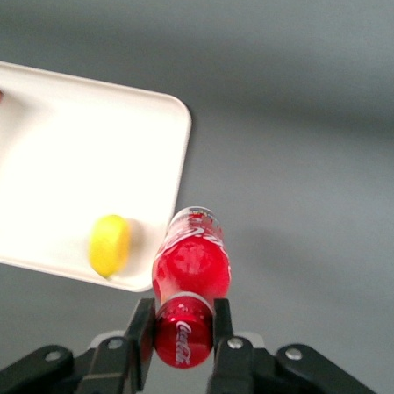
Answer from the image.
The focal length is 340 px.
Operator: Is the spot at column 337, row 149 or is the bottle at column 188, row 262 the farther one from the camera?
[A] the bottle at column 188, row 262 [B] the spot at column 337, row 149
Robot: [B] the spot at column 337, row 149
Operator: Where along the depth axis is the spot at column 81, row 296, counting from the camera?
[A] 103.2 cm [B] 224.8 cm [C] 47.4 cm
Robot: [C] 47.4 cm
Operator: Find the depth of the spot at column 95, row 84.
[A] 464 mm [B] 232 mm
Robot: [A] 464 mm
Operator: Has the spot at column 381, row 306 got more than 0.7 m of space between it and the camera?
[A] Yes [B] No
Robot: [B] No
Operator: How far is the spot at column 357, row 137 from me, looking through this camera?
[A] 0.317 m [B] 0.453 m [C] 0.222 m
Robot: [B] 0.453 m
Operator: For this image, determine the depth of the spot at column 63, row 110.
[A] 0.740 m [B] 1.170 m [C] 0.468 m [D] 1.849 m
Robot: [C] 0.468 m
